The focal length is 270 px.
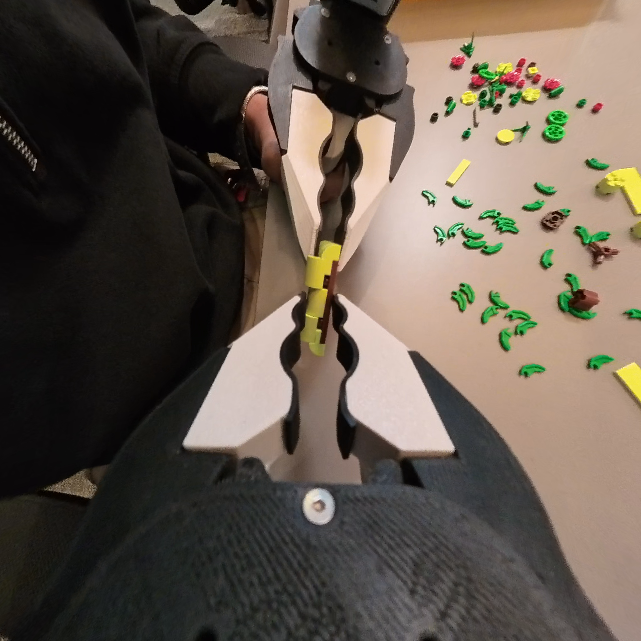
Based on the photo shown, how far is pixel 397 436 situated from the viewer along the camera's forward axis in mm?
66

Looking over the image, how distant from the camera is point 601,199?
247 mm

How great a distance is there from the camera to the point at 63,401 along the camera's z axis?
0.514 ft

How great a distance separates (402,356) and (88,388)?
19.0 cm

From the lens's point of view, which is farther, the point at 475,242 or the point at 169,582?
the point at 475,242

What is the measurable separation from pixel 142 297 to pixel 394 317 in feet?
0.637

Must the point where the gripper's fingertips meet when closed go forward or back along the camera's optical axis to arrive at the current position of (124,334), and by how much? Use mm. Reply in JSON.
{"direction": "forward", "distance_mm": 27}

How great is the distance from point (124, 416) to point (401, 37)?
0.500 meters

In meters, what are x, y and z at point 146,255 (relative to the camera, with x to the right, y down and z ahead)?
(-0.122, -0.046, 0.188)

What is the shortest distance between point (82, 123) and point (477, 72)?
1.255 ft

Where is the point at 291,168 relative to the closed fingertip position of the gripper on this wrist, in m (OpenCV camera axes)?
(-0.016, -0.070, -0.004)

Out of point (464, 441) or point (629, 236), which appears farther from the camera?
point (629, 236)

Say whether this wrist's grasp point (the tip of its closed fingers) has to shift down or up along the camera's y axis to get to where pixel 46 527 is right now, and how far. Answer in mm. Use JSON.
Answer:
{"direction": "down", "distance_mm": 191}

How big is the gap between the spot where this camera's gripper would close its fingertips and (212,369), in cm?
8.1

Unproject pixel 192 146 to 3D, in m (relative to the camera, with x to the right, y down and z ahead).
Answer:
(-0.148, -0.201, 0.311)

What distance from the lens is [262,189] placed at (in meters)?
0.306

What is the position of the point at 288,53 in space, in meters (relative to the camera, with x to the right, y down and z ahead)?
(-0.018, -0.155, 0.156)

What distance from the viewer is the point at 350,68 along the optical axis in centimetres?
16.0

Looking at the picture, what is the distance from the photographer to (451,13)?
33.5 centimetres

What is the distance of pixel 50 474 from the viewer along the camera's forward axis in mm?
161

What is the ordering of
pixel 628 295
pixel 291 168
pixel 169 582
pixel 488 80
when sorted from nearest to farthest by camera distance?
pixel 169 582 → pixel 291 168 → pixel 628 295 → pixel 488 80

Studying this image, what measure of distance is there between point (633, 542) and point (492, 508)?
0.236 metres

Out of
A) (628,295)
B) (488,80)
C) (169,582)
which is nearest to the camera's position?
(169,582)

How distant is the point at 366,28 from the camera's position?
0.546ft

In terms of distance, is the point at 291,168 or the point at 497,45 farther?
the point at 497,45

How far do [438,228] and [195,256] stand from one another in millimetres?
223

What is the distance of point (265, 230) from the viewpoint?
0.884ft
